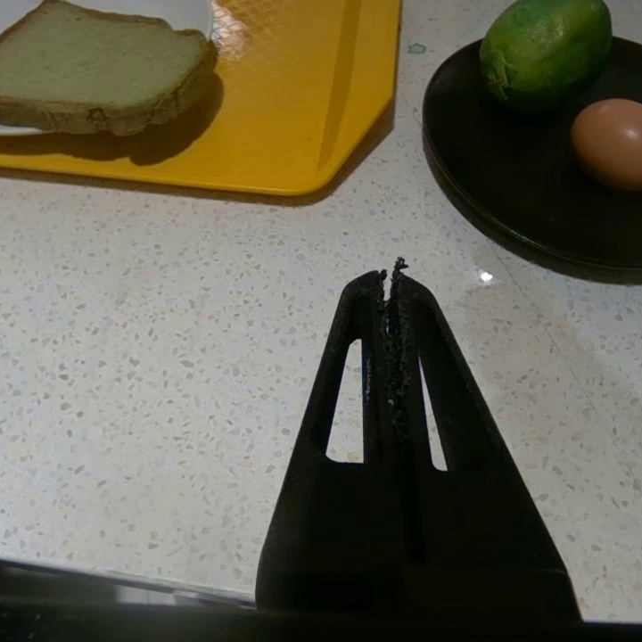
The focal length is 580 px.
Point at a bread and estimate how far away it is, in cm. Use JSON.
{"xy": [83, 72], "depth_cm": 32.3}
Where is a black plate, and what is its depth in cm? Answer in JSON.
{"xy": [519, 188], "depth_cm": 31.0}
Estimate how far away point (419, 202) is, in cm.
31.6
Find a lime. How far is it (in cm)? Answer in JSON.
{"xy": [547, 43], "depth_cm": 30.7}
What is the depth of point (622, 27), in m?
0.41
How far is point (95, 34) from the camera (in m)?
0.35
